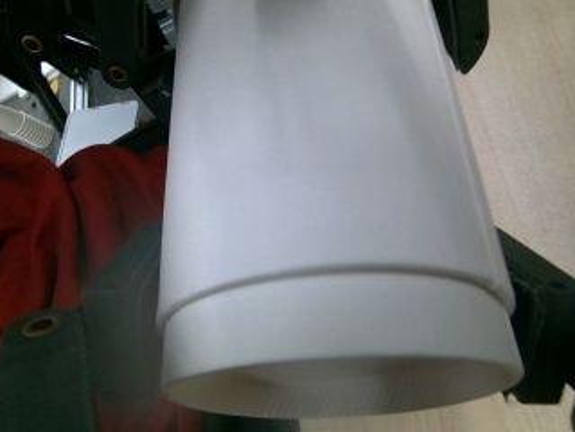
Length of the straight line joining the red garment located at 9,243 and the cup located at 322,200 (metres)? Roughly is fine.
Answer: Looks like 0.29 m.
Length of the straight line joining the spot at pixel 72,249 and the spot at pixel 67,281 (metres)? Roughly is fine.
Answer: Looks like 0.02 m.
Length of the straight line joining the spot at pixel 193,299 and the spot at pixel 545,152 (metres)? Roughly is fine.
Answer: Looks like 0.17 m.
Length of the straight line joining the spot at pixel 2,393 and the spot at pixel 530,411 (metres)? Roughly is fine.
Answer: Looks like 0.17 m.
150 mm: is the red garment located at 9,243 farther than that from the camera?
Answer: Yes.
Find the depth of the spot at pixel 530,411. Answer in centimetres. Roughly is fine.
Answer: I'd estimate 14 cm.
